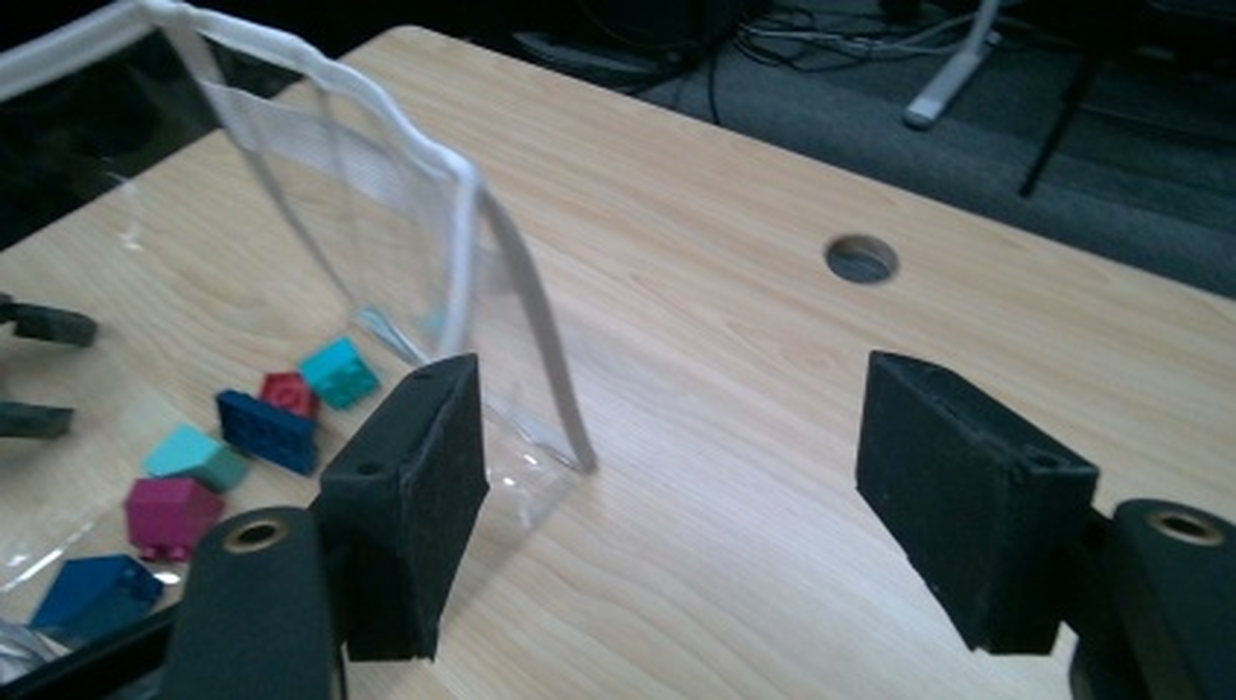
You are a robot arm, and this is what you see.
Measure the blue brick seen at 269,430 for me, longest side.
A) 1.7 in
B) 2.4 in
B)
